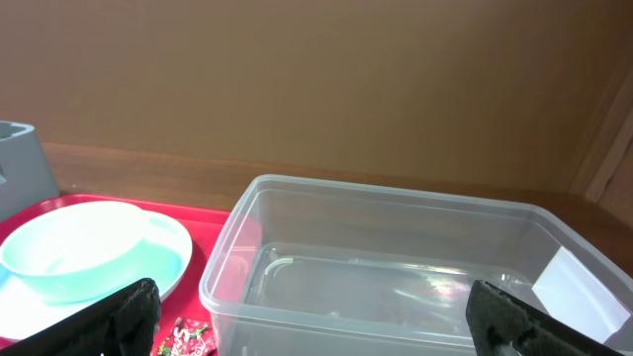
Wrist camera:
To set a sponge in the same half of the image as the part of the plate at (x=30, y=314), should the robot put it in the right or left half? left
Would cropping away the right half of the photo leave the part of the plate at (x=30, y=314) in it? yes
